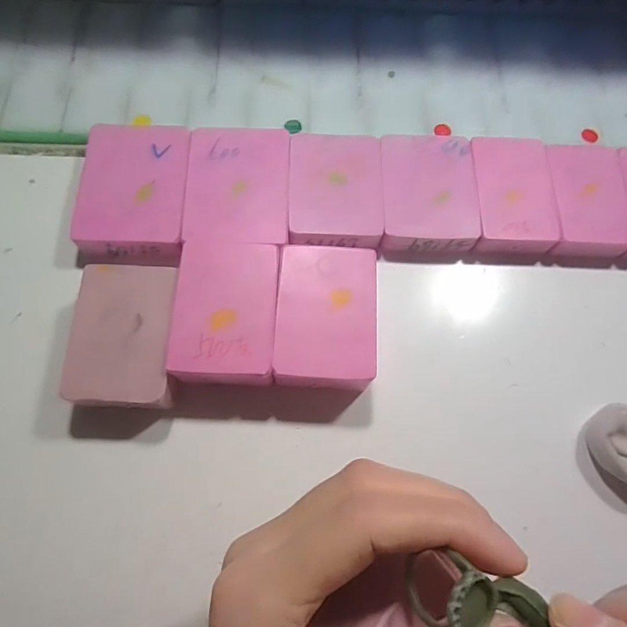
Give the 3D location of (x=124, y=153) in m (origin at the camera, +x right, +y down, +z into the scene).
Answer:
(-0.108, -0.091, 0.259)

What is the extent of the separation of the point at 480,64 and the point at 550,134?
6.8cm

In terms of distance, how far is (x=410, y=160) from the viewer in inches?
10.59

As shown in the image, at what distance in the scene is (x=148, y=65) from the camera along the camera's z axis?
298 millimetres

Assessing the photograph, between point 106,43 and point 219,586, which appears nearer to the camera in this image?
point 219,586

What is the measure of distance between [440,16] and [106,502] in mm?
378

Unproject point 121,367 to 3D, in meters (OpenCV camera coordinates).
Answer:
(-0.090, 0.025, 0.211)

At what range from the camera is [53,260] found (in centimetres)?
25.9

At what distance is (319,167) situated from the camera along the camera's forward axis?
0.265 m

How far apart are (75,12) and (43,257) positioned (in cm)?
18.6

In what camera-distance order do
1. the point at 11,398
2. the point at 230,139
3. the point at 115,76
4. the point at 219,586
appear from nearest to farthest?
the point at 219,586 → the point at 11,398 → the point at 230,139 → the point at 115,76

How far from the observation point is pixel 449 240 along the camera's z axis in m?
0.257

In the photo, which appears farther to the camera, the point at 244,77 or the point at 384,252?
the point at 244,77

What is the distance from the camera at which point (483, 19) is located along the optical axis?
0.327m

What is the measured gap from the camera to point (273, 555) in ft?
0.401

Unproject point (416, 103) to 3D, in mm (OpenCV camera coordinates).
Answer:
(68, -137, 296)

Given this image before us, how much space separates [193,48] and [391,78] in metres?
0.134

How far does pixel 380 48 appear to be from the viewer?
1.017 ft

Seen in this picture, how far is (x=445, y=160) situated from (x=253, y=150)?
11.4 centimetres

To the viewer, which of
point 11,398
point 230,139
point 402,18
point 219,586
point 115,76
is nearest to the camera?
point 219,586

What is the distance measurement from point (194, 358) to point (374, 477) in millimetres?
109

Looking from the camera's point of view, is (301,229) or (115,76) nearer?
(301,229)

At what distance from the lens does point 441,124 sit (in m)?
0.291
